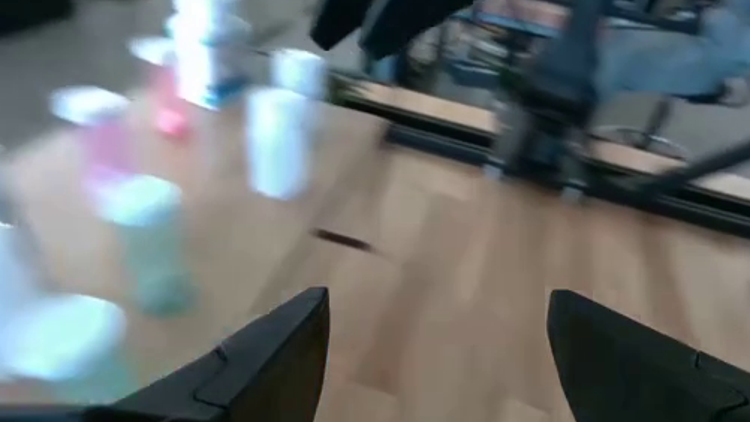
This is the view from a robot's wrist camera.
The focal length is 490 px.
Q: If I put my fingers on the left side of the plain white cylinder at [276, 129], from the camera's view, are they between the plain white cylinder at [276, 129] and the white cap at [60, 337]?
A: yes
Q: To slide the white cap at [60, 337] away from the centre of the photo, which side of it should you push on, right or left?
A: right
Q: A helper must lay a rope straight from the camera to one object. Which requires the shortest rope, the white cap at [60, 337] or the plain white cylinder at [276, 129]?
A: the white cap
Q: At a constant speed, which of the plain white cylinder at [276, 129] or the white cap at [60, 337] would the camera reach later if heading straight for it?
A: the plain white cylinder
Q: Which has less clearance from the photo's top edge, the white cap at [60, 337] or the plain white cylinder at [276, 129]?
A: the plain white cylinder
